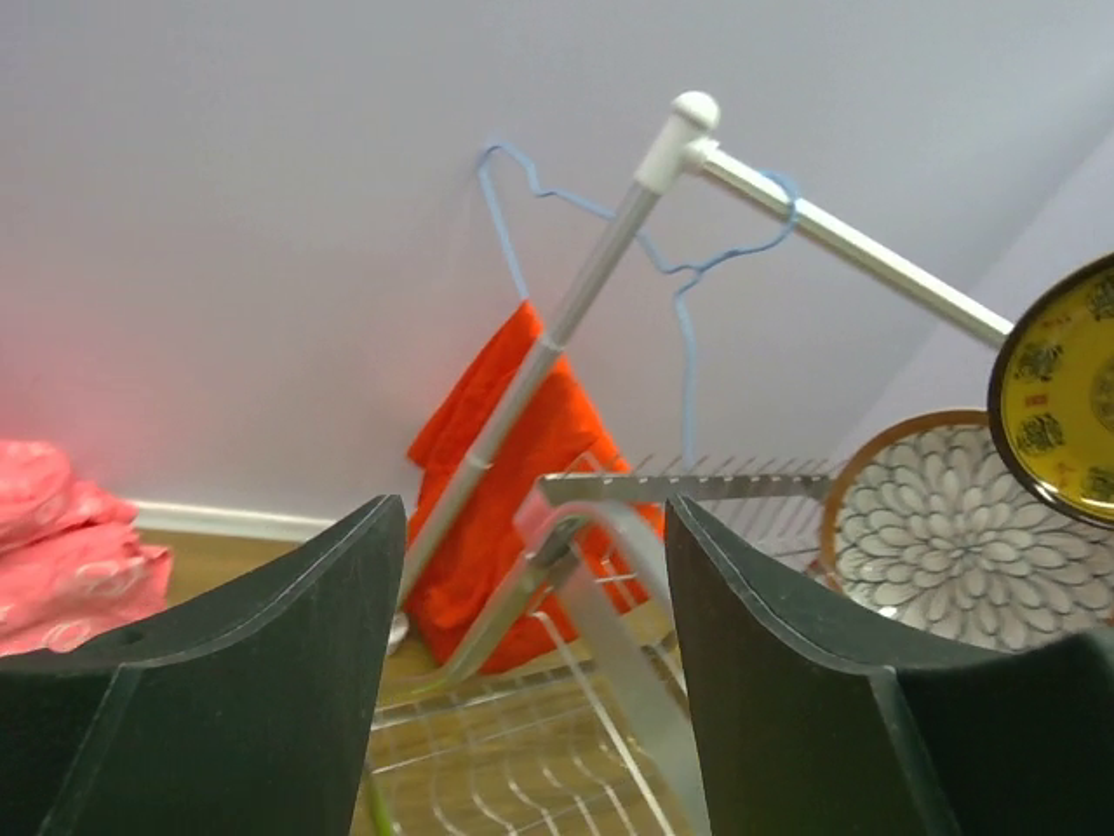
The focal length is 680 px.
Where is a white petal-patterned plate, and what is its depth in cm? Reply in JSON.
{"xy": [937, 540], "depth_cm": 52.3}
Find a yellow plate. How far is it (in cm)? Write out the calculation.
Pixel: (1053, 370)
Edge pixels: (1051, 288), (1051, 504)
Apparent span = 504 - 288 = 216 px
True span ~ 11.2 cm
Distance from the camera = focal length * true span / apparent span = 680 * 11.2 / 216 = 35.3 cm
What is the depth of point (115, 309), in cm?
56.9
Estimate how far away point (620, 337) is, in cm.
76.5
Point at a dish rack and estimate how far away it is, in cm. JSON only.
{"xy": [566, 744], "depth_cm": 70.8}
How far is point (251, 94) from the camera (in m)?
0.504
